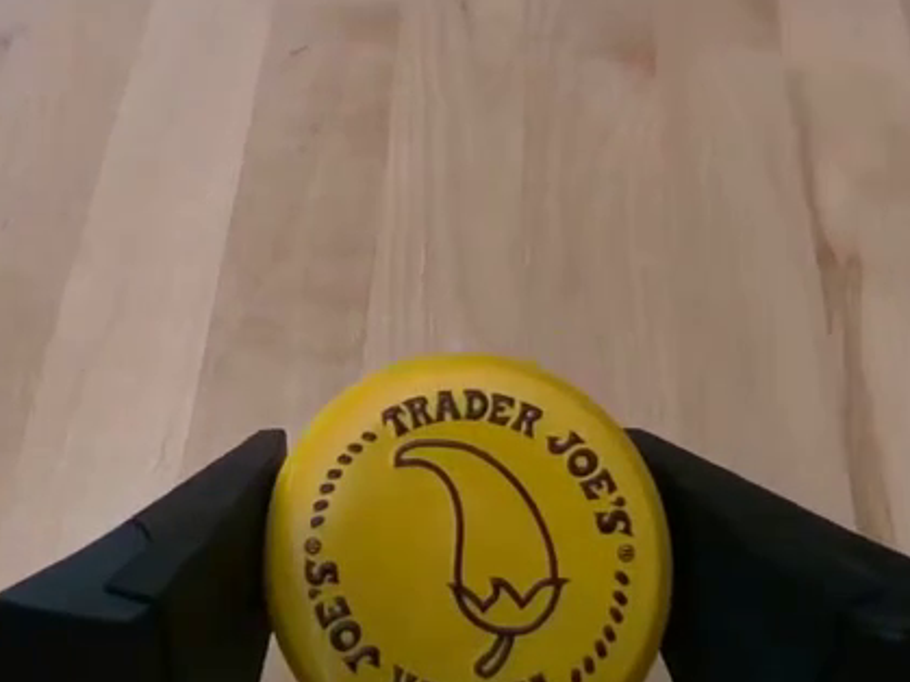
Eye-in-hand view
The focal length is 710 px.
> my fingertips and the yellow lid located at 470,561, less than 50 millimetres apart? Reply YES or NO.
YES
